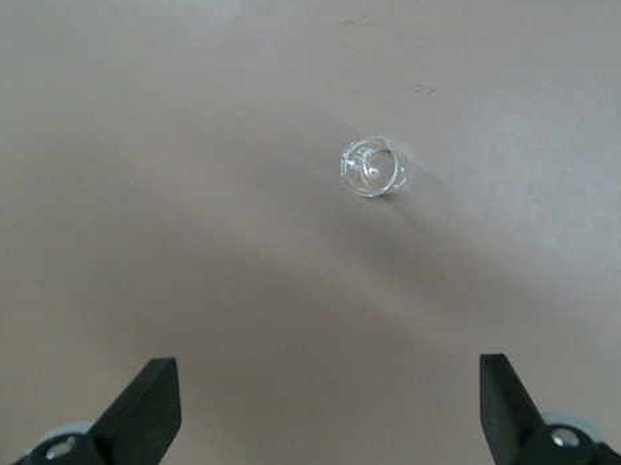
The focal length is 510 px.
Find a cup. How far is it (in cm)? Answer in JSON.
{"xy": [371, 168], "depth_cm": 47.8}
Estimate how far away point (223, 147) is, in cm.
52.0
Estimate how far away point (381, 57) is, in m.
0.48
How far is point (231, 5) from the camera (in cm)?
52.6
